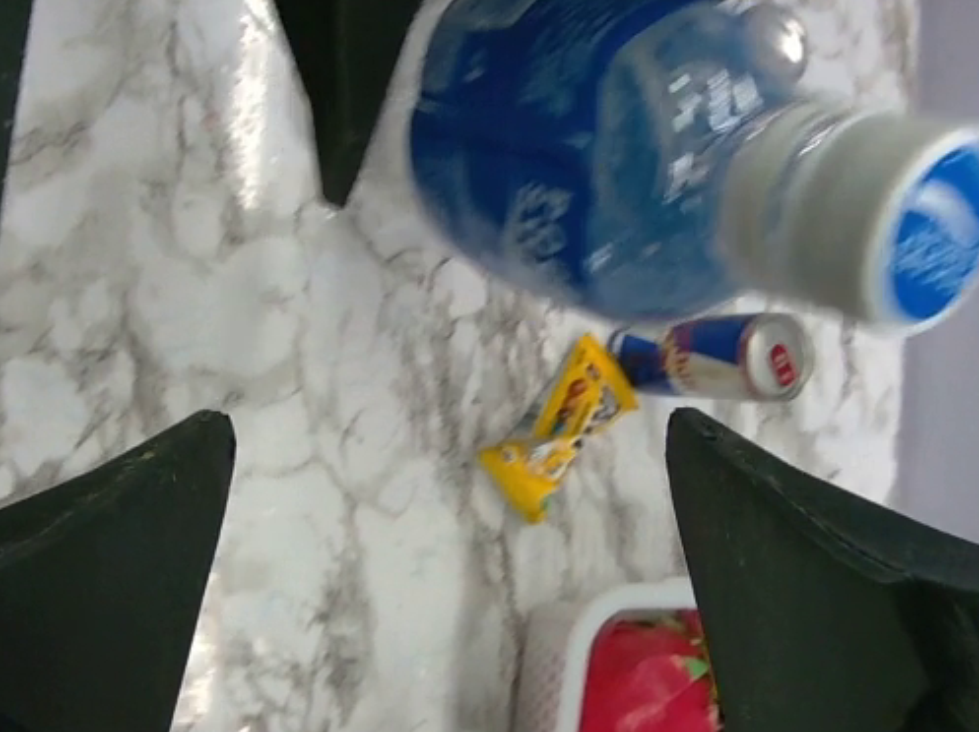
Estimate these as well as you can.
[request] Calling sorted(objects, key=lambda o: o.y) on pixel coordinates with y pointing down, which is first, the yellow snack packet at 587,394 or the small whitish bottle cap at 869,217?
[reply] The small whitish bottle cap.
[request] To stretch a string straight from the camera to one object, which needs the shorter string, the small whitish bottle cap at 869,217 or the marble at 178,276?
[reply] The small whitish bottle cap.
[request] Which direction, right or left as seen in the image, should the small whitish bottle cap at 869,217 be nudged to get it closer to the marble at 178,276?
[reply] Left.
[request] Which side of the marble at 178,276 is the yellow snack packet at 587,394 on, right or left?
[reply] Right.
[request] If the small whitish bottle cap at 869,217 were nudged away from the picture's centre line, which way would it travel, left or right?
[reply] Right.
